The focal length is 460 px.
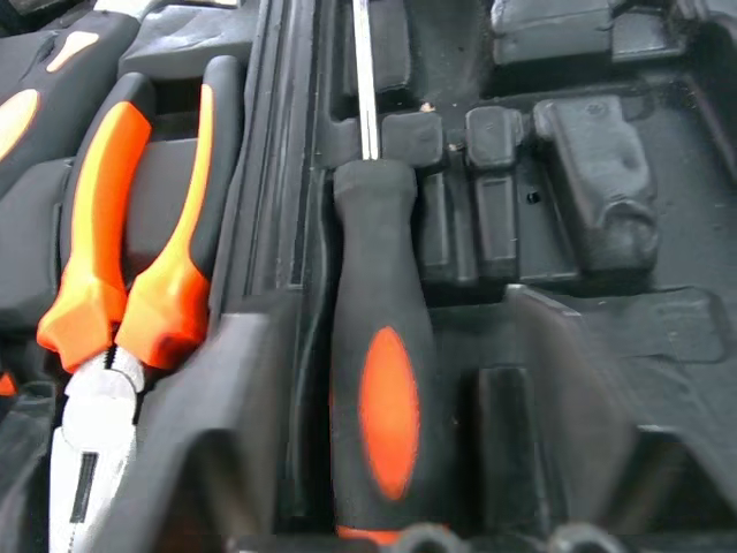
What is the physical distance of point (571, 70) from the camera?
0.450 ft

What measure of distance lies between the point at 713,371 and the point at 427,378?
2.63 inches

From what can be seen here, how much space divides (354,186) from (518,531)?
0.09 metres

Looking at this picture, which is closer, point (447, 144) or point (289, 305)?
point (289, 305)

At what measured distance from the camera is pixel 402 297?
10.4 cm

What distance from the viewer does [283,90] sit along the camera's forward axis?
5.20 inches

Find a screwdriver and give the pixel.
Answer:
[385, 402]

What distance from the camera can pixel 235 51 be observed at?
0.495ft

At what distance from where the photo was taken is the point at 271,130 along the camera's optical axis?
0.13 meters

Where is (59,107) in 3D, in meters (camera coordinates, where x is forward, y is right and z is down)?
(0.149, -0.103, -0.057)

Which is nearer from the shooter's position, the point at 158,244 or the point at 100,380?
the point at 100,380

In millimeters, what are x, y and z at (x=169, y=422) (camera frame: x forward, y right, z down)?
(66, -29, 21)

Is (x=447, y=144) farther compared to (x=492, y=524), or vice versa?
(x=447, y=144)

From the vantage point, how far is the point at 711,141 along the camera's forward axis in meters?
0.12

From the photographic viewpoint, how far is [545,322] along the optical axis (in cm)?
9.2

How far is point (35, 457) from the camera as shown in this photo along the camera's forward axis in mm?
104

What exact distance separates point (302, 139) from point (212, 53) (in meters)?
0.06

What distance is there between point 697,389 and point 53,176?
182 mm
